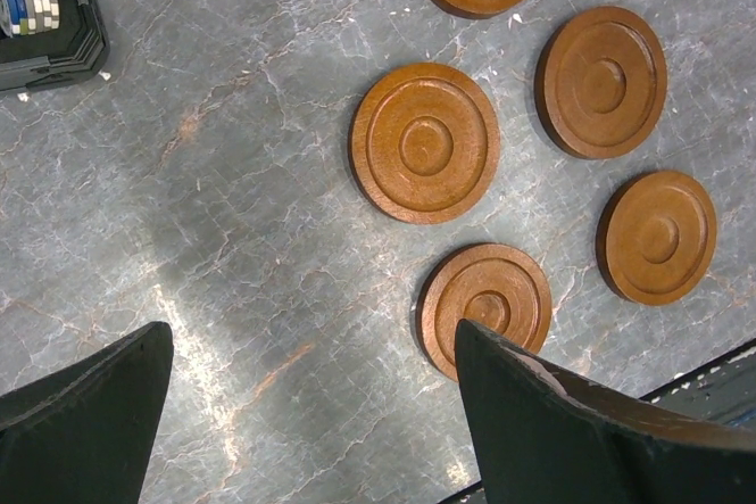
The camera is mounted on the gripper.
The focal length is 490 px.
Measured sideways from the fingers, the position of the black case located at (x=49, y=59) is 13.1 centimetres left.
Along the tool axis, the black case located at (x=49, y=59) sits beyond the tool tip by 15.7 centimetres.
